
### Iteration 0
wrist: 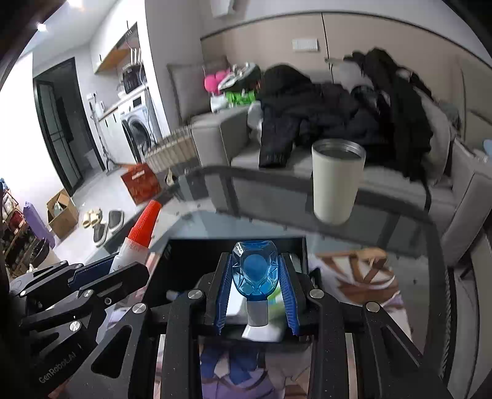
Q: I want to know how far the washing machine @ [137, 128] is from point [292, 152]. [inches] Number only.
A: 51.7
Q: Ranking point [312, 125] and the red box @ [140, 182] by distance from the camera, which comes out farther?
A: red box @ [140, 182]
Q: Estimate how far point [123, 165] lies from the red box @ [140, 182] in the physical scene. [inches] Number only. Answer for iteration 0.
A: 58.2

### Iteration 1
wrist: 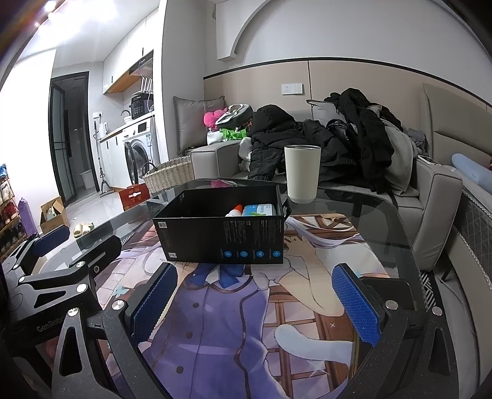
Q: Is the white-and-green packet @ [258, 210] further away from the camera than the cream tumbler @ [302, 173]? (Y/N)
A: N
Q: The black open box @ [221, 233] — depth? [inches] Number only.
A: 9.1
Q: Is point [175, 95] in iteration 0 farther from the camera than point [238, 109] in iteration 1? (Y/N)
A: N
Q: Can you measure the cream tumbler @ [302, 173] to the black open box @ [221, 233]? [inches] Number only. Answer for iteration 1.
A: 9.7
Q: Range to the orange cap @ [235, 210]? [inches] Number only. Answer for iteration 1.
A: 11.8
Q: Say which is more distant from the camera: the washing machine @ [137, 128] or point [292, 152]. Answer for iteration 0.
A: washing machine @ [137, 128]
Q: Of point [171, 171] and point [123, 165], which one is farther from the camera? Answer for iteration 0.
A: point [123, 165]
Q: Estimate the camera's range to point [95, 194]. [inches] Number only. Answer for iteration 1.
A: 87.9
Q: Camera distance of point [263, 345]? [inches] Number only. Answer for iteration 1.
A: 5.6
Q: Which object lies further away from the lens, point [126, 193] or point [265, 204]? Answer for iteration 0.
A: point [126, 193]
